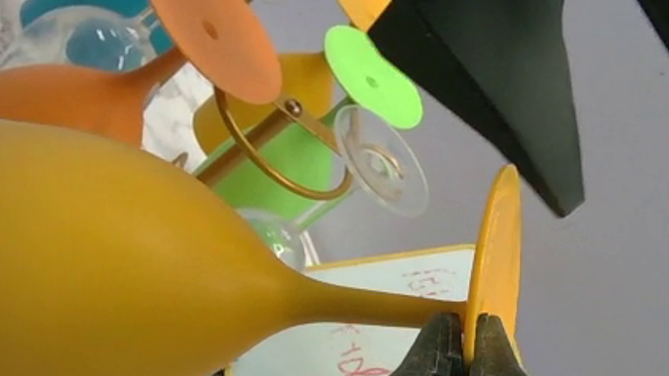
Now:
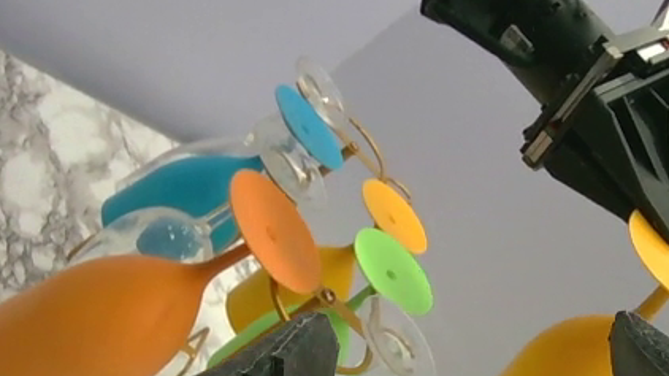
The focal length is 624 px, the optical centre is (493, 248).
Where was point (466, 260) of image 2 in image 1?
hidden
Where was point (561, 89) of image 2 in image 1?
out of view
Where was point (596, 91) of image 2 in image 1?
out of view
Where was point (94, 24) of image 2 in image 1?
out of view
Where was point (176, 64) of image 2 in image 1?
out of view
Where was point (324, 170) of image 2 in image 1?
out of view
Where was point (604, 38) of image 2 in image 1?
out of view
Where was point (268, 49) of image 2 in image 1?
out of view
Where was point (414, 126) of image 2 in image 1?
out of view
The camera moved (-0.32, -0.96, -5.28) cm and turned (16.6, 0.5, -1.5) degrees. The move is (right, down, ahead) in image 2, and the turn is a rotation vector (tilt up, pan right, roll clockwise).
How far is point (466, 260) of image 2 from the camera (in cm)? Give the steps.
Same point in image 1: hidden, so can't triangulate
Depth by eye: about 83.5 cm
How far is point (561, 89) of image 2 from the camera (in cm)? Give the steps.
Same point in image 1: out of view, so can't triangulate
Depth by eye: about 31.8 cm
